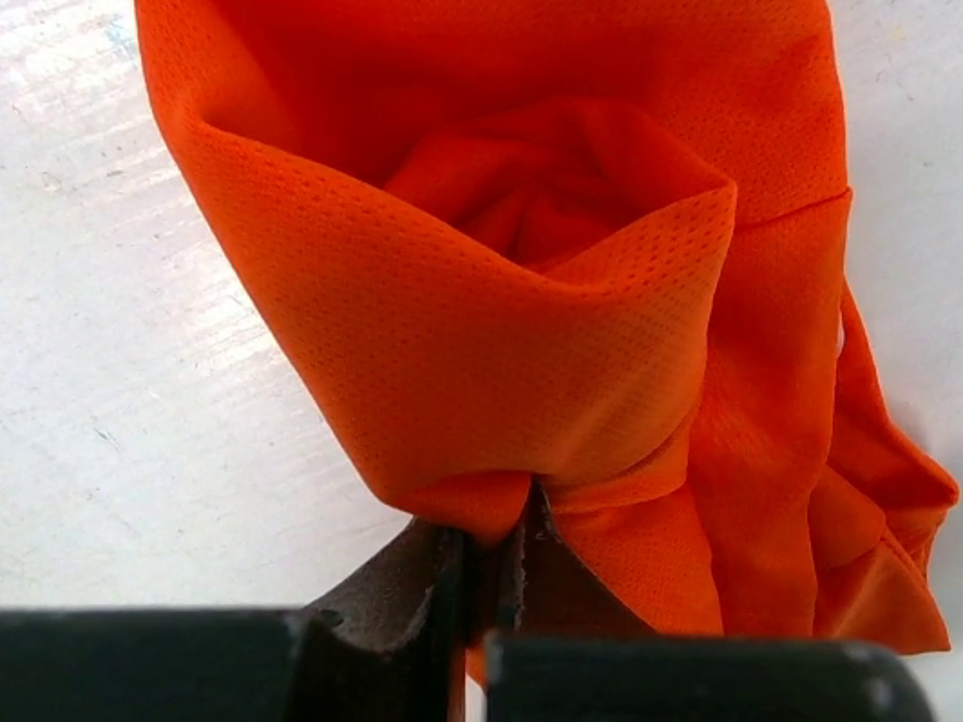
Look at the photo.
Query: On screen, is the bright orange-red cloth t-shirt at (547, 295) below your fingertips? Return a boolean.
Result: false
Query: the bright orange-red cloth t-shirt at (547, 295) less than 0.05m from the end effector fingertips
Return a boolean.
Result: false
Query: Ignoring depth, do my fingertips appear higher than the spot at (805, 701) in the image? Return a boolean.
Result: true
